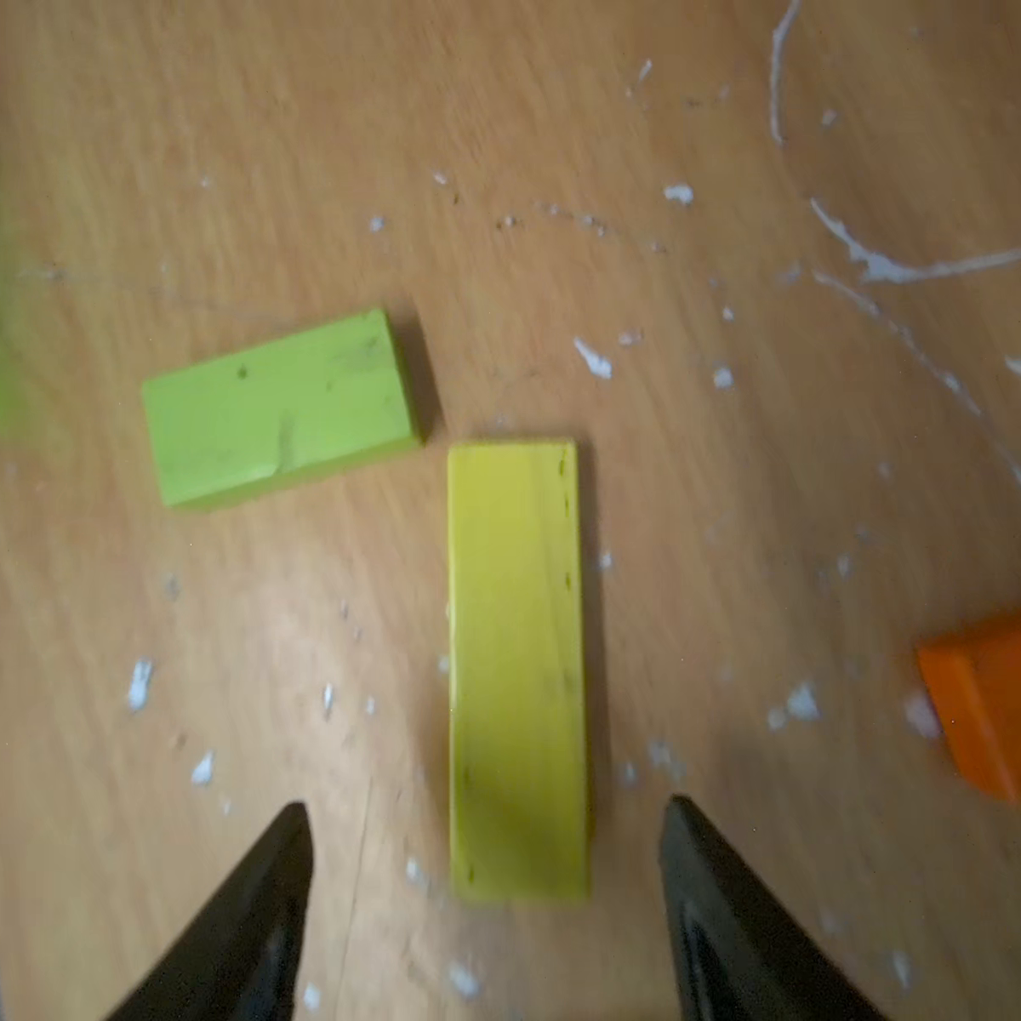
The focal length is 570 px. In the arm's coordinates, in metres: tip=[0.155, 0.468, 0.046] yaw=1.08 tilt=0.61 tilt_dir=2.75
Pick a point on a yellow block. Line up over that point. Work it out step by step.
Yellow block: at (517, 662)
Going straight down, the gripper lands at: (480, 788)
Offset right in the picture ≈ 0.007 m
Offset up in the picture ≈ 0.024 m
Picture right, in the arm's axes = (cos(yaw), sin(yaw)) = (cos(1.08), sin(1.08)) = (0.471, 0.882)
Picture up, in the arm's axes = (-sin(yaw), cos(yaw)) = (-0.882, 0.471)
Move = offset right × picture right + offset up × picture up = 0.007 × (0.471, 0.882) + 0.024 × (-0.882, 0.471) = (-0.018, 0.017) m
Target = tip + move = (0.155, 0.468) + (-0.018, 0.017) = (0.137, 0.485) m
Distance to move = √((-0.018)² + 0.017²) = 0.025 m
Lined up before moving (within 0.02 m)? 0.025 ≥ 0.02, so no
